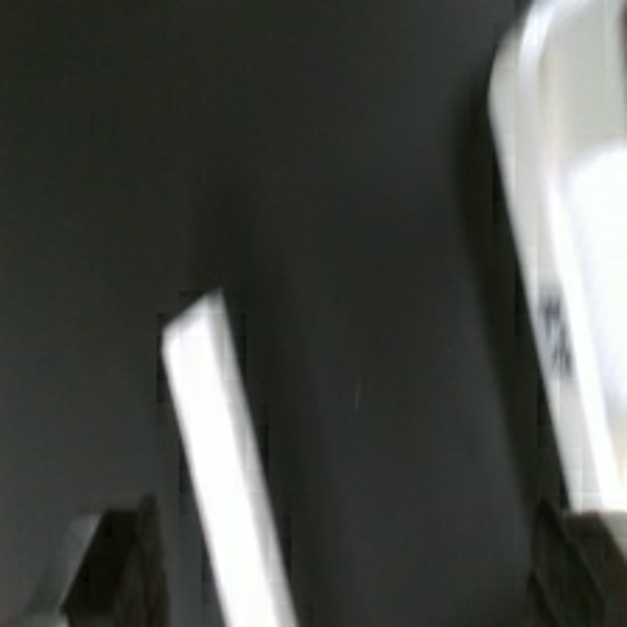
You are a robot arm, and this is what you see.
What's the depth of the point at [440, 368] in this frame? 21.8 cm
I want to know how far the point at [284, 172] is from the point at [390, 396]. 8.1 cm
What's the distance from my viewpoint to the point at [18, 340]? 21.6 cm
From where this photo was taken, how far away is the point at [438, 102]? 21.4 cm
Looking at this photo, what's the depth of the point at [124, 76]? 21.1 cm
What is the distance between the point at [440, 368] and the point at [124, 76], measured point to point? 17.2 cm
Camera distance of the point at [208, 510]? 19.0 cm
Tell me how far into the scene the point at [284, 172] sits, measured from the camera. 21.4 cm
